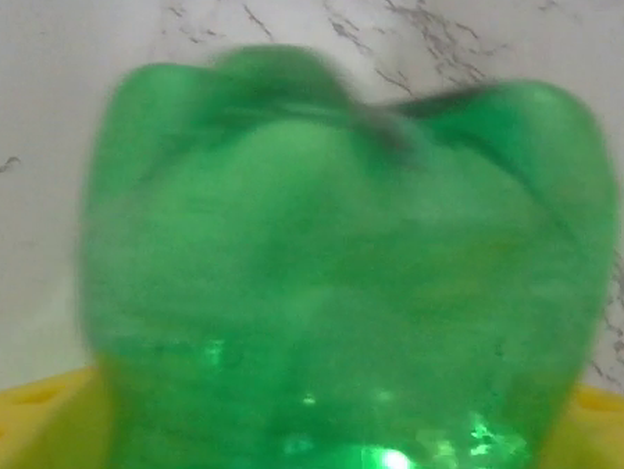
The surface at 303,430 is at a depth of 78 mm.
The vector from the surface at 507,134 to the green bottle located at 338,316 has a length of 61 mm.
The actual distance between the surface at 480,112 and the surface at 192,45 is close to 62 mm.
